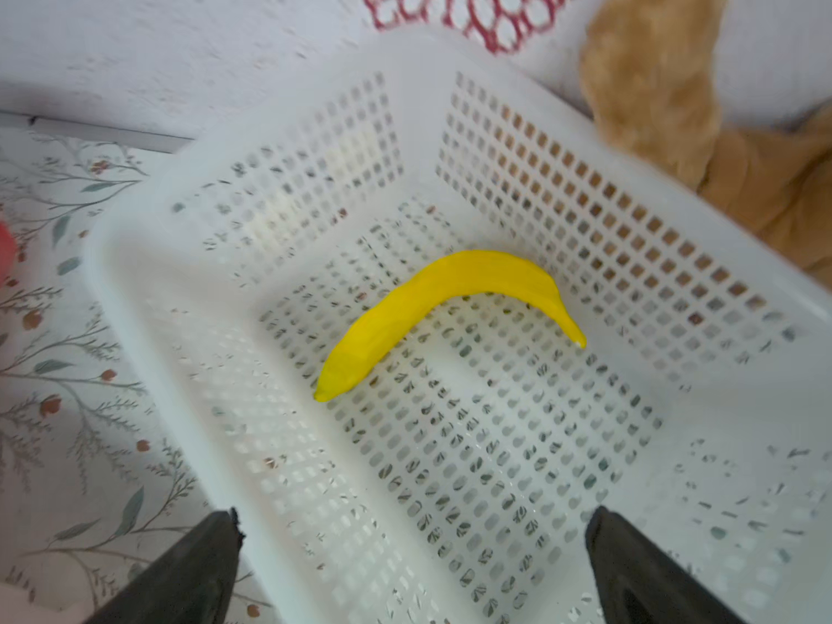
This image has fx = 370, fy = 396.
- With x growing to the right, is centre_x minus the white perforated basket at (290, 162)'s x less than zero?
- No.
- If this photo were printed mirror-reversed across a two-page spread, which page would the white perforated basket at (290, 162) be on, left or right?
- Right.
